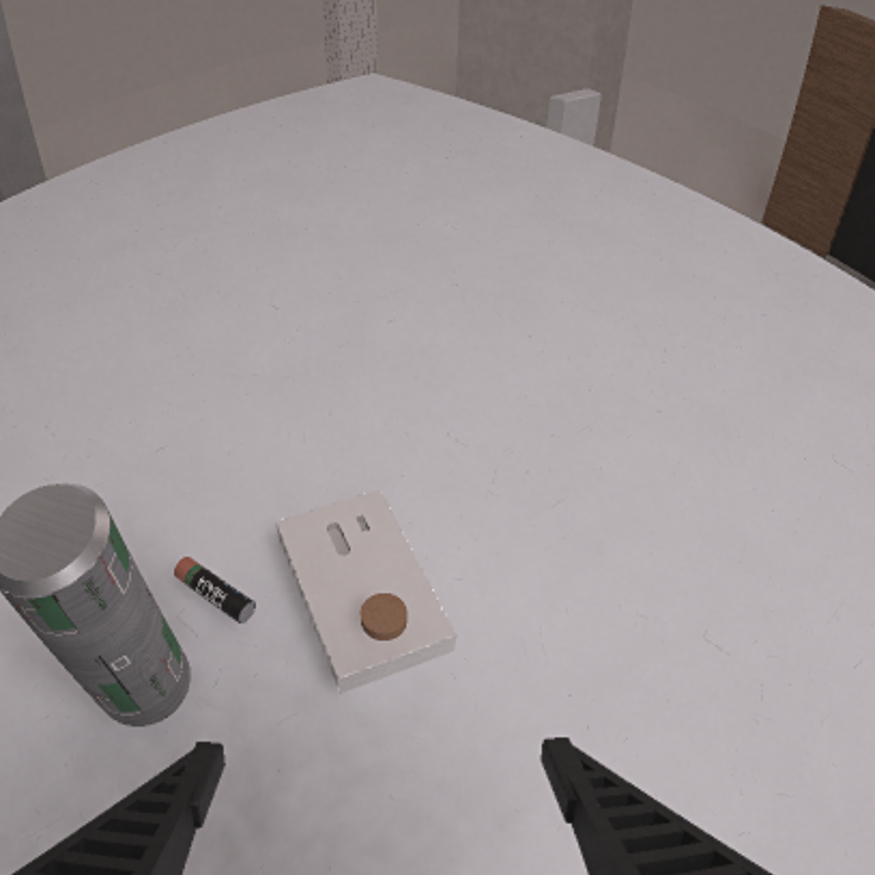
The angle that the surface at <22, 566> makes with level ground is 0 deg.
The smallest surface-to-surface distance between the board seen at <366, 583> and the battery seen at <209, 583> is 2.5 centimeters.
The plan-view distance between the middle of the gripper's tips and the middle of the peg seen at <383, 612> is 11.3 centimeters.
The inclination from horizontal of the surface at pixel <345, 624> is 0 deg.
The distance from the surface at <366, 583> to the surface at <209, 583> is 8.5 centimeters.
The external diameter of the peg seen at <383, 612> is 2.3 centimeters.
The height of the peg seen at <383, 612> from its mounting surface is 0.8 centimeters.
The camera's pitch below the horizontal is 45 deg.
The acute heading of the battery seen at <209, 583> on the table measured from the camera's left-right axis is 32 deg.
